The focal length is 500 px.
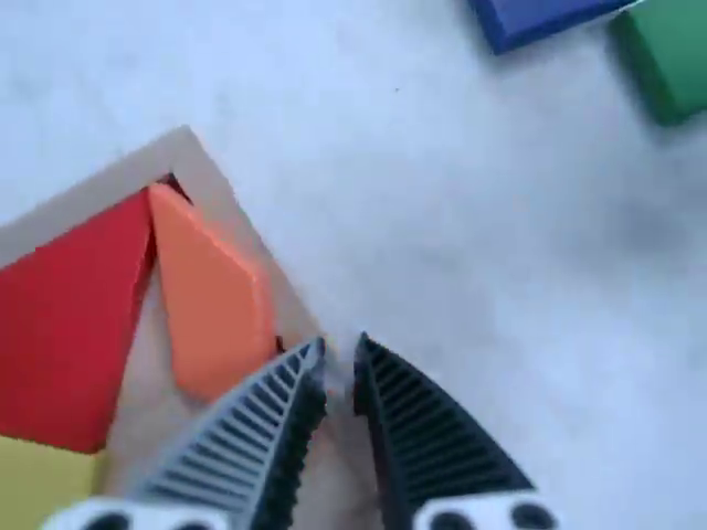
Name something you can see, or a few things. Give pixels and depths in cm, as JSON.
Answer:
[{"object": "orange parallelogram", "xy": [211, 304], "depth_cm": 12.6}]

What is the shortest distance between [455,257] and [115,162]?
0.095m

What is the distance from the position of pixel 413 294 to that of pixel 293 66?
71mm

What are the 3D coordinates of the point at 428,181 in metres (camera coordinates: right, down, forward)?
(0.021, -0.024, 0.138)

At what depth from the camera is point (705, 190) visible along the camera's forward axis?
0.142m

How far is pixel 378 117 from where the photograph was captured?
139 millimetres

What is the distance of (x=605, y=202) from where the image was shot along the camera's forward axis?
5.51 inches

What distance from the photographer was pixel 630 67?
0.144 meters

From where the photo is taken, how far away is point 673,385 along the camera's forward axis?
137 mm

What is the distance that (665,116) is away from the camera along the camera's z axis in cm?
13.9

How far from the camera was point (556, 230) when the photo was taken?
13.9 centimetres

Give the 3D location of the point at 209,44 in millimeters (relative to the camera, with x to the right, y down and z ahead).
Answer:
(-40, -62, 139)

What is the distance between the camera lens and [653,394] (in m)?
0.137

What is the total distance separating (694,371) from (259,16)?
0.156 metres

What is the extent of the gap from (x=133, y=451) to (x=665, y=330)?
0.146 metres
